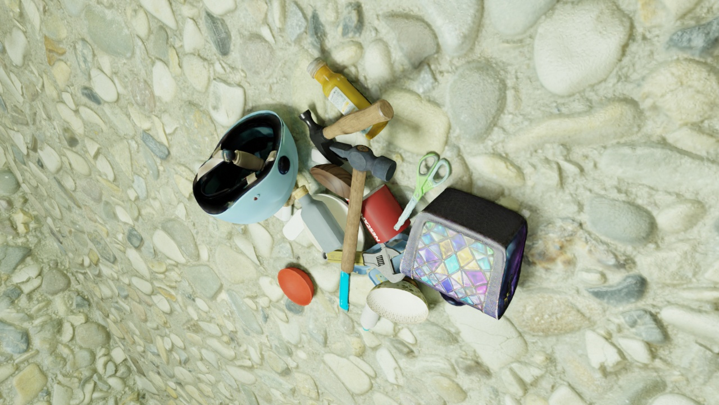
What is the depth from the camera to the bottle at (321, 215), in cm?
117.2
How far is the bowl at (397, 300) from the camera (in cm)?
115.9
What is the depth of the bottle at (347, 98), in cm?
100.1
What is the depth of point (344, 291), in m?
1.31
